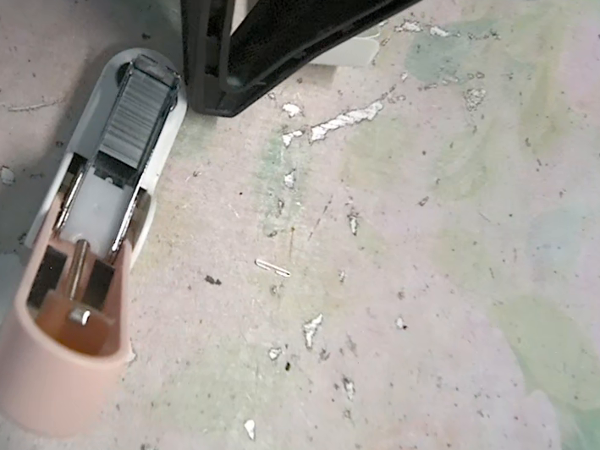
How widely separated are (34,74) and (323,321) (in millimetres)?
116

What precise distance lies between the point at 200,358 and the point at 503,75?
0.159m

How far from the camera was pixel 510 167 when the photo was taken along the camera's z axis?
240 millimetres

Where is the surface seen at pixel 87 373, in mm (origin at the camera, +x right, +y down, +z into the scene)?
(-35, 23, 90)

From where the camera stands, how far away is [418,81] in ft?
0.734

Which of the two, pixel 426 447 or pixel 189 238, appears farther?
pixel 426 447

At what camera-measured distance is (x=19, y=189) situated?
0.148 m

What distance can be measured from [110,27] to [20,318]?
0.348ft

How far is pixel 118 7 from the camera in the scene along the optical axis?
0.550 feet

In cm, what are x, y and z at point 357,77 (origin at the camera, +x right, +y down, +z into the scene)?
(1.8, -4.9, 21.0)

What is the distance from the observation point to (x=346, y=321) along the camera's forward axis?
7.76 inches

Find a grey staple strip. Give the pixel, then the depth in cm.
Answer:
(136,109), 15.9 cm

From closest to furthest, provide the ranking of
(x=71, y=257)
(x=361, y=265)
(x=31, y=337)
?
(x=31, y=337) → (x=71, y=257) → (x=361, y=265)

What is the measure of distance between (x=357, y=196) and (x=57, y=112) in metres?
0.104

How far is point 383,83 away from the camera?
21.6cm

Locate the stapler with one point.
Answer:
(61,374)

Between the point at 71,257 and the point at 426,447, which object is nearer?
the point at 71,257

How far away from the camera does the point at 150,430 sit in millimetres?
161

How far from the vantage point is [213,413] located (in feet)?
0.562
